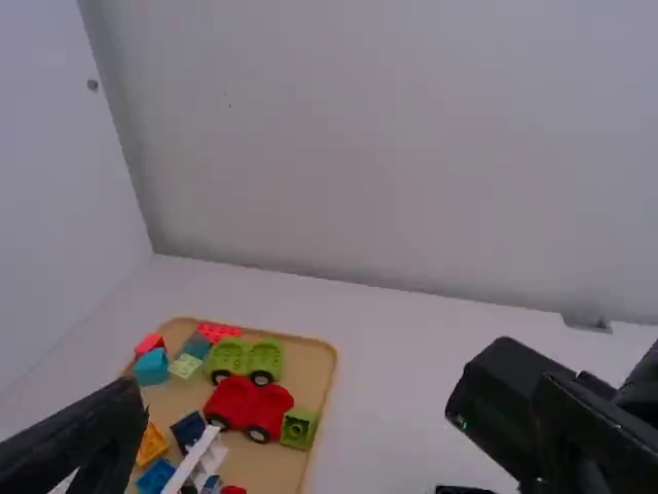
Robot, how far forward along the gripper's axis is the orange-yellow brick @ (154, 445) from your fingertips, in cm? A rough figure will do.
The orange-yellow brick @ (154, 445): 22 cm.

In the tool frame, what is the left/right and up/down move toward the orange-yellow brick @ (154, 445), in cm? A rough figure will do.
Shift 19 cm left and 29 cm down.

